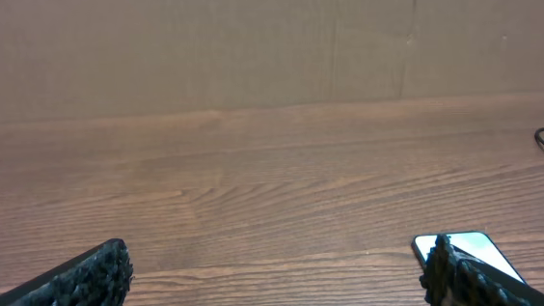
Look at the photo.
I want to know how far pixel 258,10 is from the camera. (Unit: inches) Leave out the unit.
21.2

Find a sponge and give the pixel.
Sponge not visible

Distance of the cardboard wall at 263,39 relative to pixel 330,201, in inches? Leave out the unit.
13.2

